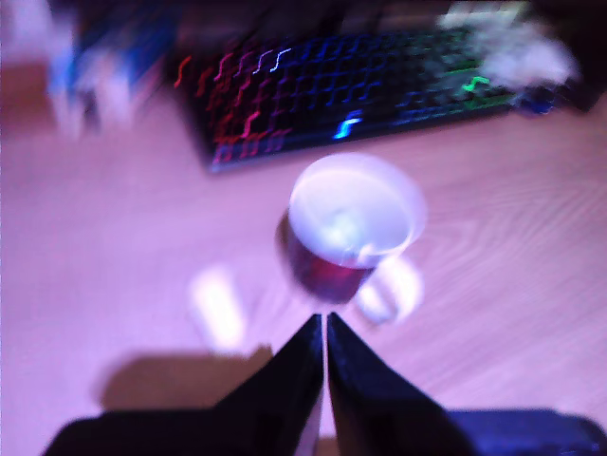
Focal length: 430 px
Q: What's the actual width across the capsule at pixel [218, 306]?
[A] 1.2 in
[B] 1.9 in
[C] 0.7 in
A: [A] 1.2 in
Q: What's the depth of the capsule at pixel [218, 306] in this frame?
[A] 6.6 in
[B] 11.0 in
A: [B] 11.0 in
